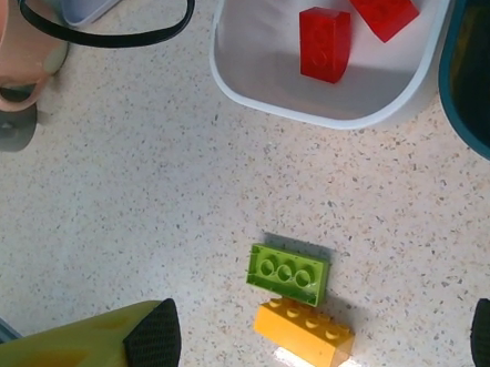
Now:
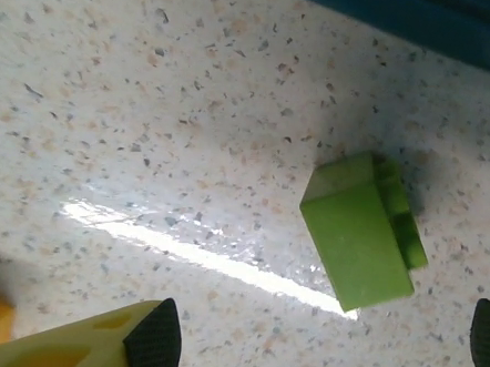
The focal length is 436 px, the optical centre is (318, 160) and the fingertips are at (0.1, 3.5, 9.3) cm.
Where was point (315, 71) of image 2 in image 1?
out of view
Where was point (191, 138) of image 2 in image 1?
[456, 238]
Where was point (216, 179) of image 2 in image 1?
[470, 260]
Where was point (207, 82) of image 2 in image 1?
[465, 211]
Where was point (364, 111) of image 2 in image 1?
out of view
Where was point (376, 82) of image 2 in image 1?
out of view
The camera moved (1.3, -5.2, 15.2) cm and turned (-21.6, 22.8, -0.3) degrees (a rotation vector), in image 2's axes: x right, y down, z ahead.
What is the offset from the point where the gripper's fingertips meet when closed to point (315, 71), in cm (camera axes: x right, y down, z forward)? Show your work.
Same point in image 1: out of view, so can't triangulate
Depth by eye ≈ 12.7 cm
Right of the camera = (x - centre x) * depth / focal length = (315 - 318) * 12.7 / 436 = -0.1 cm
Down from the camera = (y - centre y) * depth / focal length = (71 - 160) * 12.7 / 436 = -2.6 cm
From the fingertips = (right, down, depth) - fingertips = (-0.1, -2.6, 12.7) - (0.1, 3.5, 9.3) = (-0.2, -6.1, 3.4) cm
Is that point where the fingertips would close? no
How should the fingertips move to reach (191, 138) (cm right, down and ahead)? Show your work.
Same point in image 1: (456, 238)
Lens distortion: small
Corrected for the turn = (456, 238) rotated by (21.6, -22.8, 0.3) degrees = (276, 70)
Parallax in x = 276 - 191 = 85 px
Pixels from centre = 276 - 318 = -42 px
Depth = (focal length * move right - pixels from centre * move ahead) / parallax = (436 * 1.3 - (-42) * 15.2) / 85 = (566.8 - (-638.4)) / 85 = 1205.2 / 85 = 14.2 cm
Right of the camera = (x - centre x) * depth / focal length = (191 - 318) * 14.2 / 436 = -4.1 cm
Down from the camera = (y - centre y) * depth / focal length = (138 - 160) * 14.2 / 436 = -0.7 cm
From the fingertips = (right, down, depth) - fingertips = (-4.1, -0.7, 14.2) - (0.1, 3.5, 9.3) = (-4.2, -4.2, 4.9) cm
Is that point where the fingertips would close? no
